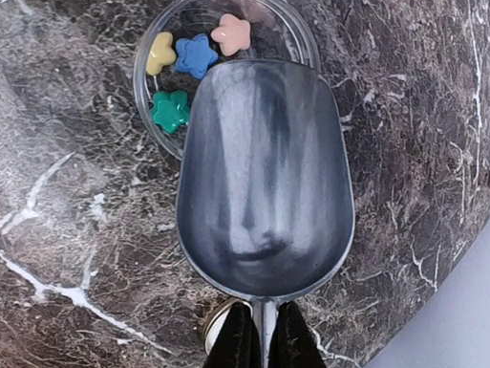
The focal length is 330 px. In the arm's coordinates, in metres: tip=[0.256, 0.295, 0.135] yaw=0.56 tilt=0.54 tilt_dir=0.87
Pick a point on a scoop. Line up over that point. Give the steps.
Scoop: at (266, 206)
Spot straight below the gripper: (165, 186)
Gap right in the picture ≈ 0.011 m
Gap up in the picture ≈ 0.029 m (measured parallel to the ground, though from here the point appears below the landing spot)
Picture right, in the arm's axes = (cos(yaw), sin(yaw)) = (cos(0.56), sin(0.56)) = (0.847, 0.531)
Picture up, in the arm's axes = (-sin(yaw), cos(yaw)) = (-0.531, 0.847)
Move = gap right × picture right + gap up × picture up = 0.011 × (0.847, 0.531) + 0.029 × (-0.531, 0.847) = (-0.006, 0.030) m
Target = tip + move = (0.256, 0.295) + (-0.006, 0.030) = (0.250, 0.325) m
Distance to move = √((-0.006)² + 0.030²) = 0.031 m
Lined up before the move (within 0.02 m)? 0.031 ≥ 0.02, so no
